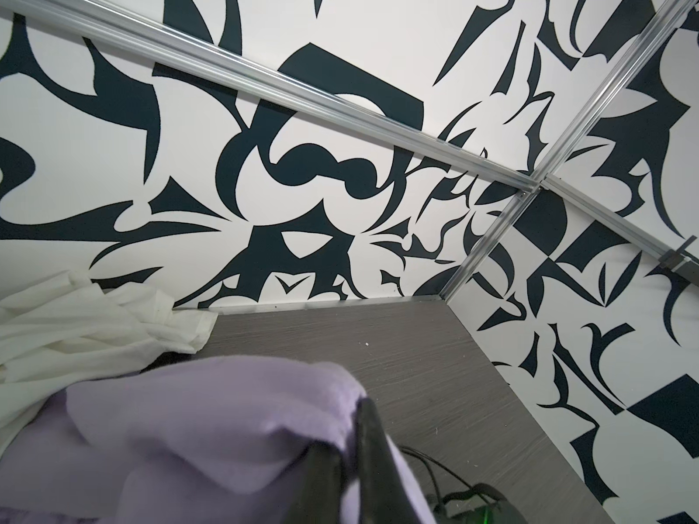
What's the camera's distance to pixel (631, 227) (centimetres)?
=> 65.2cm
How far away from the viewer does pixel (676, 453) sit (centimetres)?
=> 61.3cm
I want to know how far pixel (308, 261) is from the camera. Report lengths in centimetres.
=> 64.4cm
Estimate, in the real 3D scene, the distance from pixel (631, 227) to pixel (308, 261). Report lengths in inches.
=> 28.3in
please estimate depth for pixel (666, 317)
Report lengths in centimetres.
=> 62.3cm
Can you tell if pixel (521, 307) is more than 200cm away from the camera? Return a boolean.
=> False
